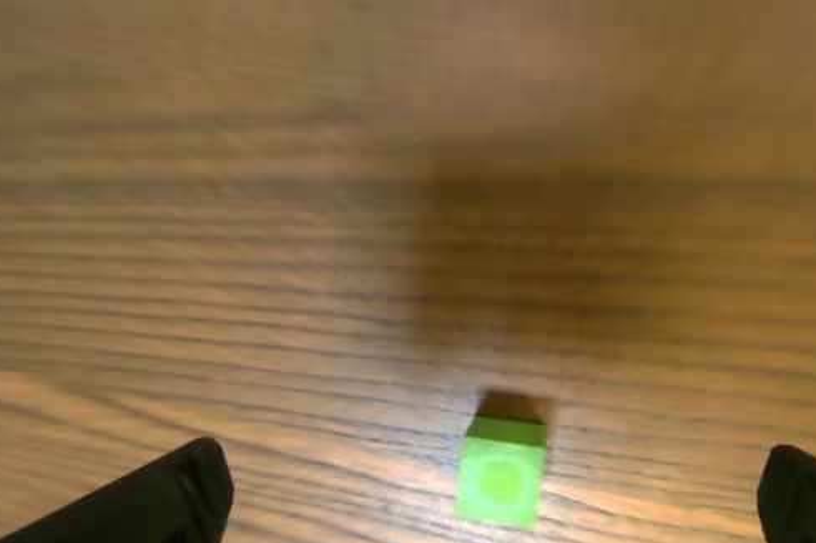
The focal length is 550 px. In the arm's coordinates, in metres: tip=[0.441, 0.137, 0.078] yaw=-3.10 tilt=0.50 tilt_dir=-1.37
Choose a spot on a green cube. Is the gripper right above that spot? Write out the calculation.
Green cube: at (502, 470)
Where the gripper would land: (517, 389)
Offset right in the picture ≈ -0.003 m
Offset up in the picture ≈ -0.022 m
Picture right, in the arm's axes = (cos(yaw), sin(yaw)) = (cos(-3.10), sin(-3.10)) = (-0.999, -0.042)
Picture up, in the arm's axes = (-sin(yaw), cos(yaw)) = (0.042, -0.999)
Move = offset right × picture right + offset up × picture up = -0.003 × (-0.999, -0.042) + (-0.022) × (0.042, -0.999) = (0.002, 0.022) m
Target = tip + move = (0.441, 0.137) + (0.002, 0.022) = (0.443, 0.159) m
Length of the move = √(0.002² + 0.022²) = 0.022 m
Lined up (within 0.02 m)? 0.022 ≥ 0.02, so no
